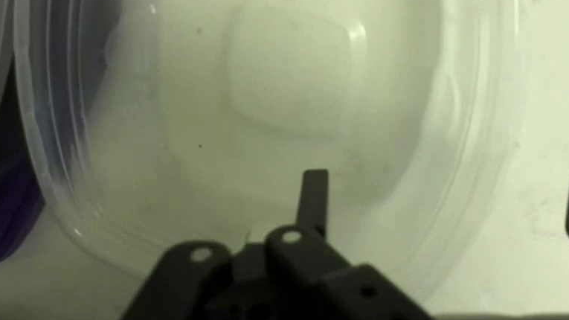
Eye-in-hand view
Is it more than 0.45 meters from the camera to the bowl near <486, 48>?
No.

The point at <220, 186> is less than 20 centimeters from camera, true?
No.

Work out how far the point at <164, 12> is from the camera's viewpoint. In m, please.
0.242 meters.

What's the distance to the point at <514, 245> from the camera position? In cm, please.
I'd estimate 24.5 centimeters.

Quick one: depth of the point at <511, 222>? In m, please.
It's 0.241 meters away.

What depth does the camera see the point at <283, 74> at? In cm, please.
Roughly 24.4 centimeters.

